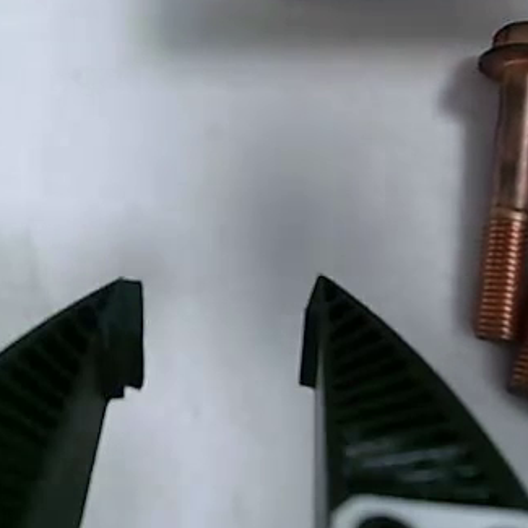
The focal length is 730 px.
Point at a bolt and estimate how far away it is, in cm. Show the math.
Pixel: (525, 59)
Endpoints: (522, 288), (527, 22)
Span in the image = sqrt((527 - 522)^2 + (288 - 22)^2) = 266 px
Actual span: about 6.3 cm
Distance from the camera = focal length * actual span / span in the image = 730 * 6.3 / 266 = 17.3 cm
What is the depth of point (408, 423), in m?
0.09
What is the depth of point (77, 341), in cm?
11.4
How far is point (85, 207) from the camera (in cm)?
17.9
